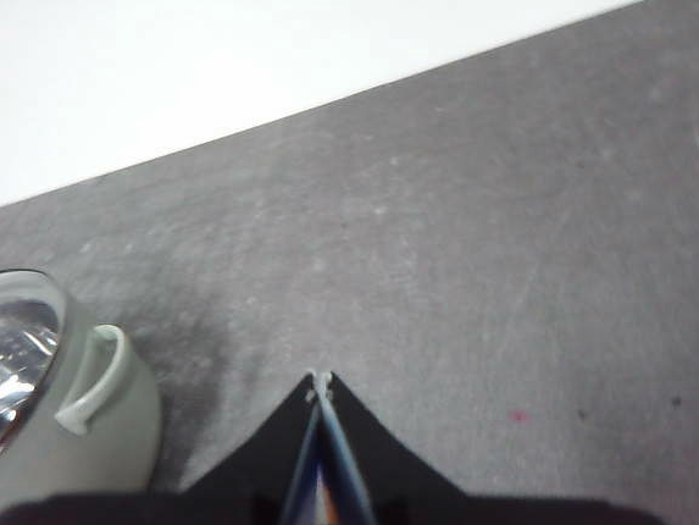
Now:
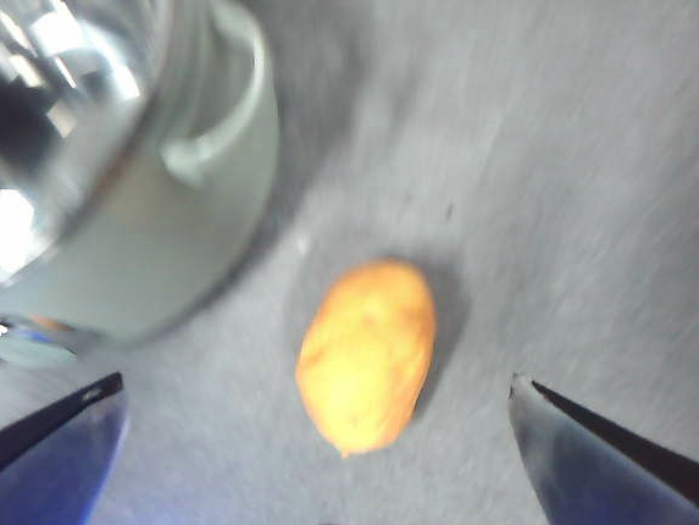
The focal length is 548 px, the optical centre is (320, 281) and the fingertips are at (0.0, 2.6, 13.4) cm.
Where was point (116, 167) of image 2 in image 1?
[18, 421]
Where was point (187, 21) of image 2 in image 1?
[75, 337]
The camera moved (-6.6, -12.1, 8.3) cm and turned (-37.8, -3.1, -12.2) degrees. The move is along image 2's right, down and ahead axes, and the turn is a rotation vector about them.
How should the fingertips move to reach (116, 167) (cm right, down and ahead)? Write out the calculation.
Match in image 1: (18, 421)
Lens distortion: small
With the camera's turn undone = (18, 421) rotated by (37.8, 3.1, 12.2) degrees = (47, -25)
Shift in y = -25 − 167 = -192 px
Pixels from centre = -25 − 281 = -306 px
Depth = (focal length × move down − pixels from centre × move ahead) ÷ shift = (548 × (-12.1) − (-306) × 8.3) ÷ (-192) = (-6630.8 − (-2539.8)) ÷ (-192) = -4091 ÷ (-192) = 21.3 cm
Right of the camera = (x − centre x) × depth ÷ focal length = (116 − 320) × 21.3 ÷ 548 = -7.9 cm
Down from the camera = (y − centre y) × depth ÷ focal length = (167 − 281) × 21.3 ÷ 548 = -4.4 cm
From the fingertips = (right, down, depth) − fingertips = (-7.9, -4.4, 21.3) − (0.0, 2.6, 13.4) = (-7.9, -7.0, 7.9) cm
If I closed now, would that point be between the fingertips? no
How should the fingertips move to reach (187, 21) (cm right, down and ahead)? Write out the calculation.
Match in image 1: (75, 337)
Lens distortion: small
With the camera's turn undone = (75, 337) rotated by (37.8, 3.1, 12.2) degrees = (101, -121)
Shift in y = -121 − 21 = -142 px
Pixels from centre = -121 − 281 = -402 px
Depth = (focal length × move down − pixels from centre × move ahead) ÷ shift = (548 × (-12.1) − (-402) × 8.3) ÷ (-142) = (-6630.8 − (-3336.6)) ÷ (-142) = -3294.2 ÷ (-142) = 23.2 cm
Right of the camera = (x − centre x) × depth ÷ focal length = (187 − 320) × 23.2 ÷ 548 = -5.6 cm
Down from the camera = (y − centre y) × depth ÷ focal length = (21 − 281) × 23.2 ÷ 548 = -11.0 cm
From the fingertips = (right, down, depth) − fingertips = (-5.6, -11.0, 23.2) − (0.0, 2.6, 13.4) = (-5.6, -13.6, 9.8) cm
If I closed now, would that point be between the fingertips? no
